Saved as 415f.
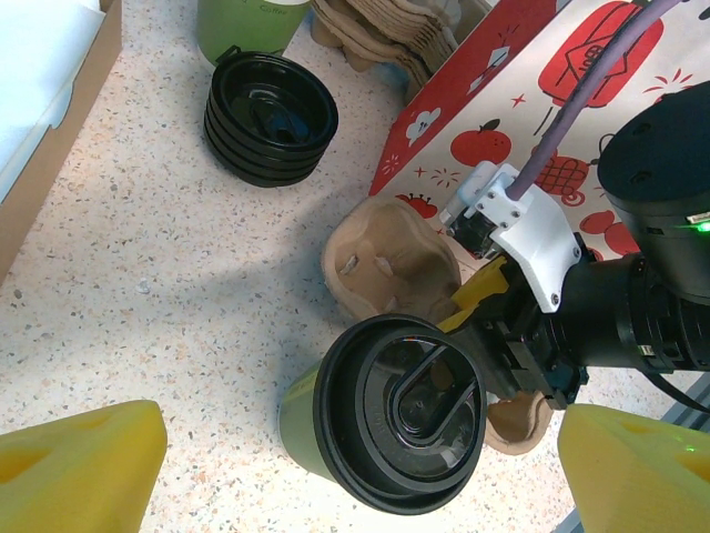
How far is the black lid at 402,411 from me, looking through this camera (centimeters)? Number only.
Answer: 18.7
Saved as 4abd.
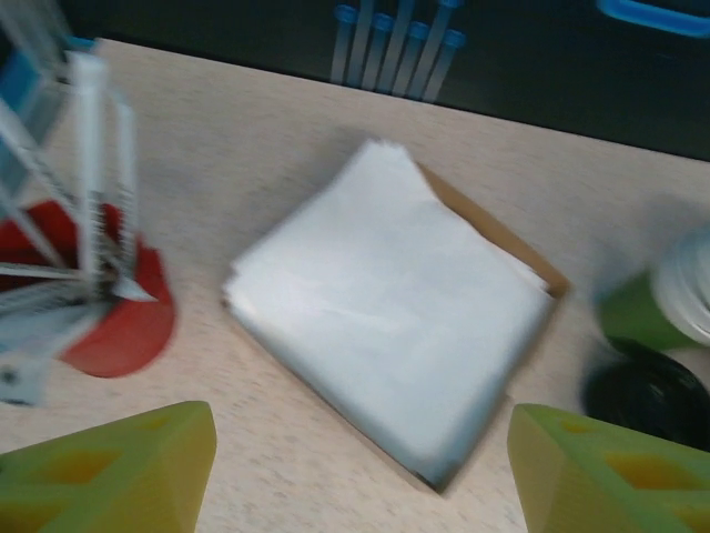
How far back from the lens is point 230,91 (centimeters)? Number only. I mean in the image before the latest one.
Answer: 29.4
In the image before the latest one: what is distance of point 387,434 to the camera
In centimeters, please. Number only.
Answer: 17.9
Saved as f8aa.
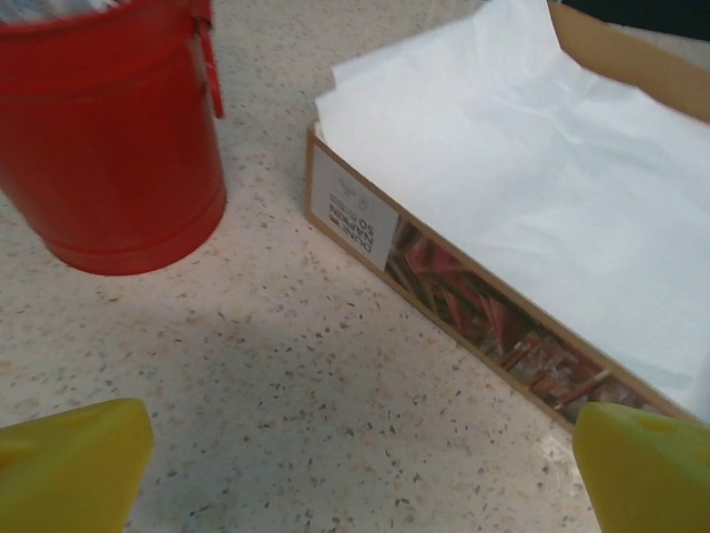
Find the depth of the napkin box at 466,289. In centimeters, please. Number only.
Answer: 16.7
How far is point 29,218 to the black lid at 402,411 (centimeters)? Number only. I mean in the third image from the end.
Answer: 23.1
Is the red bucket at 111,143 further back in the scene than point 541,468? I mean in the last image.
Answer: no
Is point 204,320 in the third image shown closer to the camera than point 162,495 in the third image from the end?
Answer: yes
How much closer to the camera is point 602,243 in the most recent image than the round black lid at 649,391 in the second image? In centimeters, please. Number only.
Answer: 15.4
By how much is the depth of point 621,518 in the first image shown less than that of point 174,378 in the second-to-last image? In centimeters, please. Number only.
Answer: 27.1
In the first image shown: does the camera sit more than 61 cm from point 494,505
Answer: no
